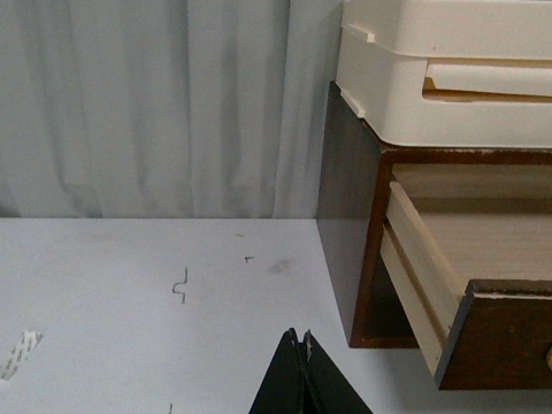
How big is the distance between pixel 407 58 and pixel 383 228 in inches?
5.37

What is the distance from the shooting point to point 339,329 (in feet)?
1.592

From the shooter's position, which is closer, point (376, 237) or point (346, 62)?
point (376, 237)

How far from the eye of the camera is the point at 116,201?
2.155 ft

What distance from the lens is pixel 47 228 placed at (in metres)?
0.673

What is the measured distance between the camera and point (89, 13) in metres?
0.528

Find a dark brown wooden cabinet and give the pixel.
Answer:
(345, 221)

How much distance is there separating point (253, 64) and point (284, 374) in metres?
0.541

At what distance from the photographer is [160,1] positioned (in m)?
0.538

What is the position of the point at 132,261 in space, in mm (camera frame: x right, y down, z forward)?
(-190, 72, 594)

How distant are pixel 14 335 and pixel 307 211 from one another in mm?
416

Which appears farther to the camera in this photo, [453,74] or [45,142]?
[45,142]

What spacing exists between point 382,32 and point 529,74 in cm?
11.7

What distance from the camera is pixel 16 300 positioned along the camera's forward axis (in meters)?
0.510

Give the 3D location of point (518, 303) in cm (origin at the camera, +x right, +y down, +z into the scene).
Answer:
(12.0, 4.8, 23.1)

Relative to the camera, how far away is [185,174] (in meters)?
0.648

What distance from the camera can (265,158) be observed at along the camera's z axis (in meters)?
0.644

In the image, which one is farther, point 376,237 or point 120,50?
point 120,50
